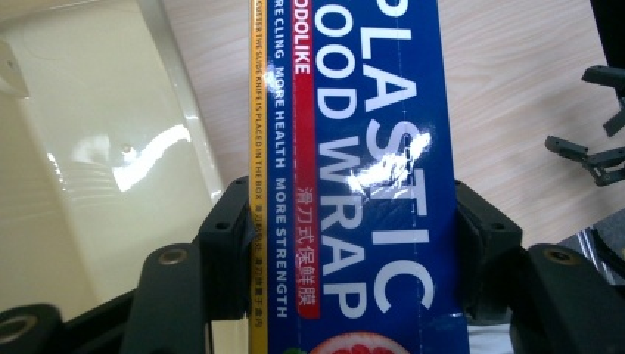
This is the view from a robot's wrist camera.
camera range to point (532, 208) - 16.6 inches.
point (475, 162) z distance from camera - 15.8 inches.
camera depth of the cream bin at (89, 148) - 11.9 inches.
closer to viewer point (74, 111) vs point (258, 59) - Point (258, 59).
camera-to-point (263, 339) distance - 3.0 inches.
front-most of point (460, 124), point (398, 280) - Point (398, 280).
